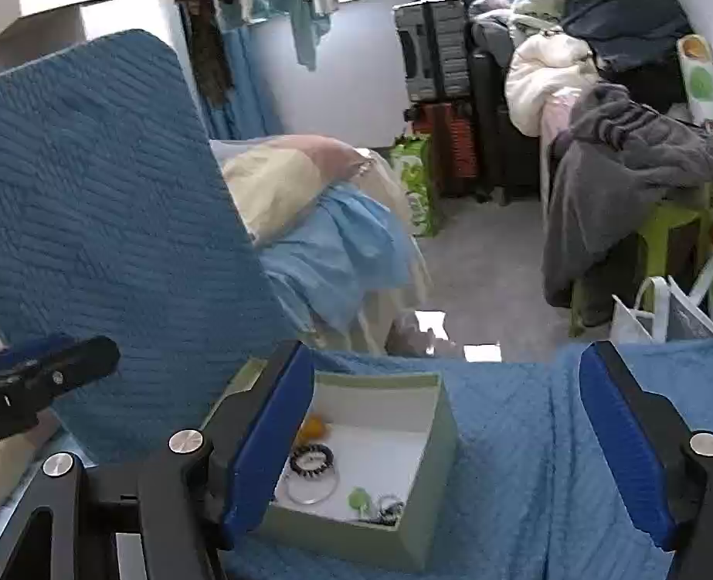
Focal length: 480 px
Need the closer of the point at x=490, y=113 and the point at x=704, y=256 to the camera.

the point at x=704, y=256

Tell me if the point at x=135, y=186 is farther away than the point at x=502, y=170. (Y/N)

N

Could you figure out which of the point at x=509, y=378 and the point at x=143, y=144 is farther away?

the point at x=509, y=378

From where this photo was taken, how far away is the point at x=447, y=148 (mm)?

about 1817 mm

